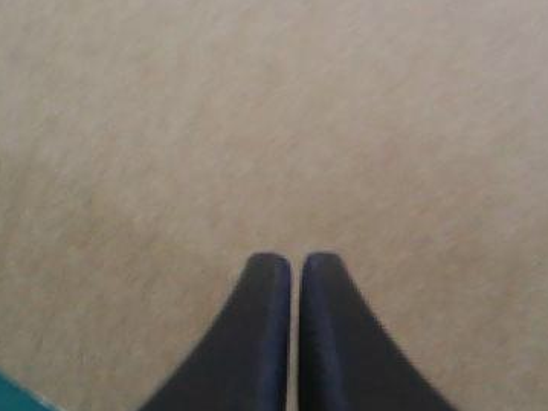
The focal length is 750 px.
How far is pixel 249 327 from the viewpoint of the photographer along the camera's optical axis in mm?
96

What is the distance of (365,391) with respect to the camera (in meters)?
0.083

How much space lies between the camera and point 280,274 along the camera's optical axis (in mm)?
111

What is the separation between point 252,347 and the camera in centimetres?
9.1

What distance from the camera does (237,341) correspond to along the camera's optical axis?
0.305ft

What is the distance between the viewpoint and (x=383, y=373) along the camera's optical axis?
87 mm

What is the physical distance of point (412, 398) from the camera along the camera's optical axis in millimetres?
82

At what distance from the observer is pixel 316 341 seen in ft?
0.314

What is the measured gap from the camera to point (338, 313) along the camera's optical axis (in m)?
0.100

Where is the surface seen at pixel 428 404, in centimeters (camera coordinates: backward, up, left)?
(-8.1, -2.0, -1.6)
